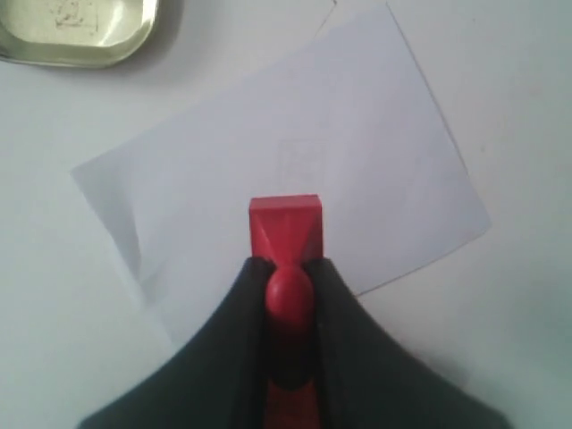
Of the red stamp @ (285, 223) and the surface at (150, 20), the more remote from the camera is the surface at (150, 20).
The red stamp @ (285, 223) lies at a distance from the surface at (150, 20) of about 12.4cm.
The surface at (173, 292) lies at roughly 19.6cm from the camera.
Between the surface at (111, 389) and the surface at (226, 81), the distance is 14.6cm.
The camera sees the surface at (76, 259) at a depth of 19.6cm.
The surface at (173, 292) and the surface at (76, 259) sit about 4.5cm from each other.
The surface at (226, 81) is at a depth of 19.2cm.
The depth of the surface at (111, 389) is 19.8cm.
